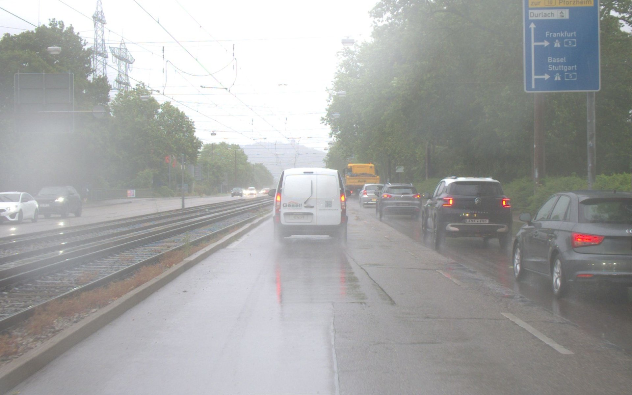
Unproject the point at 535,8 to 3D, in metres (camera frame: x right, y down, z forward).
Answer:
(7.69, -6.39, 39.09)

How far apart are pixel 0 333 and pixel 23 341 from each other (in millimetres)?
1564

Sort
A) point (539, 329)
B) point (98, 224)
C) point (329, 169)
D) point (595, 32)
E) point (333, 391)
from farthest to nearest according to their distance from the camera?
point (98, 224) → point (595, 32) → point (329, 169) → point (539, 329) → point (333, 391)

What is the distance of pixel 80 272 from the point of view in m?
21.1

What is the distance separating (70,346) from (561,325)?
17.7 feet

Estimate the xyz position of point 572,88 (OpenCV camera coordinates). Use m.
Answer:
(8.93, -3.59, 38.91)

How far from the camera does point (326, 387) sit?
814 cm

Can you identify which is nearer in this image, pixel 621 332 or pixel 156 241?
pixel 621 332

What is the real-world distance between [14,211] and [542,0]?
2393cm

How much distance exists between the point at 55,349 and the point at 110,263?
1404cm

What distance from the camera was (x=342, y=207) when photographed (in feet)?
83.5

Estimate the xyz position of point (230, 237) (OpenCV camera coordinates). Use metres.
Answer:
(-2.08, 1.10, 28.32)

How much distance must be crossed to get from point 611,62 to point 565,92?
73.2 inches

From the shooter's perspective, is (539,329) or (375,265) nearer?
(539,329)

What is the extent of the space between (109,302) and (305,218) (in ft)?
37.5

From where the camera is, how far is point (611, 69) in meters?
38.5

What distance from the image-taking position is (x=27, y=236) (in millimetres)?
33630

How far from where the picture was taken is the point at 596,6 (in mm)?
38875

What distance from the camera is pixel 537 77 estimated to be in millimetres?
39039

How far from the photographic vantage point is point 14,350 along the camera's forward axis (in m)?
10.4

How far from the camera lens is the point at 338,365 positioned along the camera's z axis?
30.4ft

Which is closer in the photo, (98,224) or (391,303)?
(391,303)

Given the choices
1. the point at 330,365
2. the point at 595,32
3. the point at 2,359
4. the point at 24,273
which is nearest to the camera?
the point at 330,365
